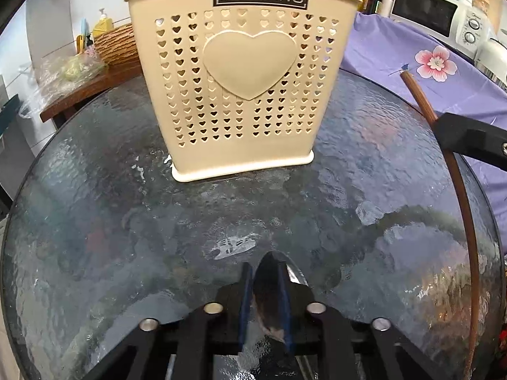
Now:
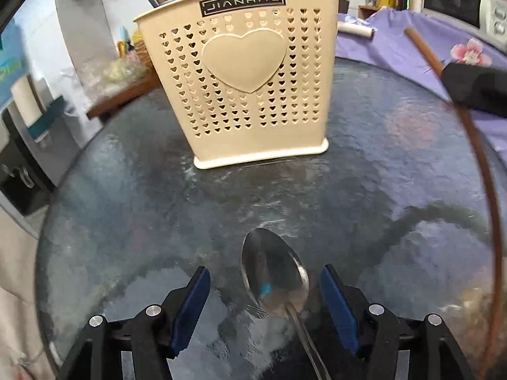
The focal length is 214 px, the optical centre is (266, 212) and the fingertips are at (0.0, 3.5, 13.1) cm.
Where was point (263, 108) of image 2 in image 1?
[258, 117]
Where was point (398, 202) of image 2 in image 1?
[376, 209]
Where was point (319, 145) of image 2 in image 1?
[306, 156]
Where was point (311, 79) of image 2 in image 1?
[313, 89]
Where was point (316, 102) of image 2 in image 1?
[312, 113]
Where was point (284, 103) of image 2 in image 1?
[280, 112]
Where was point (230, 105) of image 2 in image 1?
[223, 111]
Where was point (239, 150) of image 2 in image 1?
[225, 161]
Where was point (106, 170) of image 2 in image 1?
[66, 181]
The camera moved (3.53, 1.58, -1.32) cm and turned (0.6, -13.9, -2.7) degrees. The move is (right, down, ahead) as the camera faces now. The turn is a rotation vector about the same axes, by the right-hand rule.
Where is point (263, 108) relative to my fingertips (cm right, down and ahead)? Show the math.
In image 1: (258, 117)
Lens distortion: small
Without the rotation = (258, 117) rotated by (-0.6, 13.9, 2.7) degrees = (315, 118)
Shift in x = 315 - 263 = 52 px
Pixels from centre = 315 - 266 = 49 px
Depth = (focal length × move right - pixels from centre × move ahead) / shift = (214 × 3.53 - 49 × (-1.32)) / 52 = (755.42 - (-64.68)) / 52 = 820.1 / 52 = 15.8 cm
Right of the camera ≈ -0.2 cm
Down from the camera ≈ -8.4 cm
From the fingertips = (right, down, depth) - fingertips = (-0.2, -8.4, 15.8) - (0.0, 3.5, 13.1) = (-0.2, -11.9, 2.7) cm
Would closing now pinch that exact spot? no
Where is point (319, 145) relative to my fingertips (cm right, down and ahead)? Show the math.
In image 1: (306, 156)
Lens distortion: small
Without the rotation = (306, 156) rotated by (-0.6, 13.9, 2.7) degrees = (366, 157)
Shift in x = 366 - 319 = 47 px
Pixels from centre = 366 - 266 = 100 px
Depth = (focal length × move right - pixels from centre × move ahead) / shift = (214 × 3.53 - 100 × (-1.32)) / 47 = (755.42 - (-132)) / 47 = 887.42 / 47 = 18.9 cm
Right of the camera ≈ 5.0 cm
Down from the camera ≈ -6.3 cm
From the fingertips = (right, down, depth) - fingertips = (5.0, -6.3, 18.9) - (0.0, 3.5, 13.1) = (5.0, -9.8, 5.8) cm
Would closing now pinch that exact spot? no
